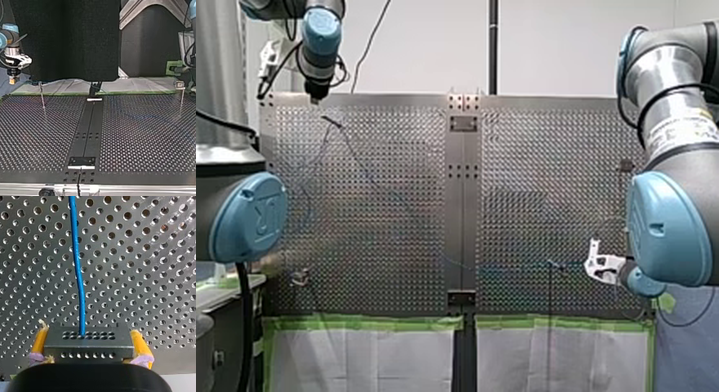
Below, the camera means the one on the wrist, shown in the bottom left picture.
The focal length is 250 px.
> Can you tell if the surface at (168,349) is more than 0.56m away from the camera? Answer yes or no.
no
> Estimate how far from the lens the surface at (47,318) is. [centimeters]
37.0
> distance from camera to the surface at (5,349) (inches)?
16.2
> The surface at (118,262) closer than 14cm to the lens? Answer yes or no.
no
